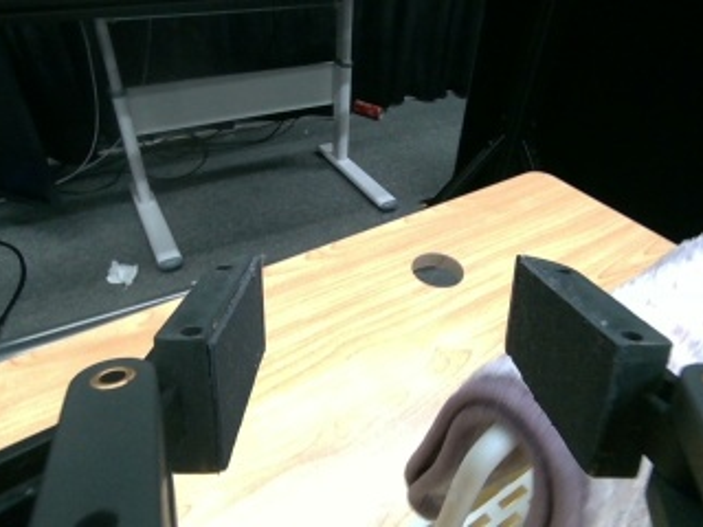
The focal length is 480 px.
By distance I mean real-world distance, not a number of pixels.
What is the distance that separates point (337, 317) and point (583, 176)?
115.9 cm

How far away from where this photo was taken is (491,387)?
12.2 centimetres

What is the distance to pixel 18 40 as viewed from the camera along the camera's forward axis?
1462 millimetres

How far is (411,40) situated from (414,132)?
1.542 ft

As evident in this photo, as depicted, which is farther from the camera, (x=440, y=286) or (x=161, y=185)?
(x=161, y=185)

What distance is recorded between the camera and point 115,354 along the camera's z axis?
36.2 cm

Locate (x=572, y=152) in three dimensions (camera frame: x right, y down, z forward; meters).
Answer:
(0.616, -0.310, 1.342)

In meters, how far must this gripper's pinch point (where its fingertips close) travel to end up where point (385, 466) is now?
0.231

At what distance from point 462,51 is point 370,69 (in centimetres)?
57.5

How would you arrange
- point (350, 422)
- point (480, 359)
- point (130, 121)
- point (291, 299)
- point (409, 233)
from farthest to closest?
point (130, 121)
point (409, 233)
point (291, 299)
point (480, 359)
point (350, 422)

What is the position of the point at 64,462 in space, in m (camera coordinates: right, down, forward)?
(-0.031, 0.022, 0.051)

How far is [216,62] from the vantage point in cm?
181.7

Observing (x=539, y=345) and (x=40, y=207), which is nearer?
(x=539, y=345)

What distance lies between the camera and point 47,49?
1.508 m

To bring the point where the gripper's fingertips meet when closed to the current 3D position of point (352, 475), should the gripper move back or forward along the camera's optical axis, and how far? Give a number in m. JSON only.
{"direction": "forward", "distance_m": 0.189}

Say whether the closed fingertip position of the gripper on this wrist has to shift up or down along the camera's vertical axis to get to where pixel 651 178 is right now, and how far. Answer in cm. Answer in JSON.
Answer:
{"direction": "up", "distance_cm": 20.9}

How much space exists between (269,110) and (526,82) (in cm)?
83.3

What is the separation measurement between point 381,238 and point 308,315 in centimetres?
12.9

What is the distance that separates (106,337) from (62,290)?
1061mm

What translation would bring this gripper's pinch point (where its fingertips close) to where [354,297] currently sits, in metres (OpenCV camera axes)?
(-0.004, 0.023, 0.311)

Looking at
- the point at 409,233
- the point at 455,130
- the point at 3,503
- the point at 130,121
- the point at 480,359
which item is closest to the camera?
the point at 3,503

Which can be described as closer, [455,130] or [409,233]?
[409,233]

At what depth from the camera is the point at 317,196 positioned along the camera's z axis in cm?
168.9

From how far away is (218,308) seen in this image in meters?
0.079

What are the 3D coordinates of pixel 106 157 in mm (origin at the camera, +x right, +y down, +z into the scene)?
(-929, -404, 1782)

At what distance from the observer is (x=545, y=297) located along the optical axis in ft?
0.292

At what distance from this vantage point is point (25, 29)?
1459mm
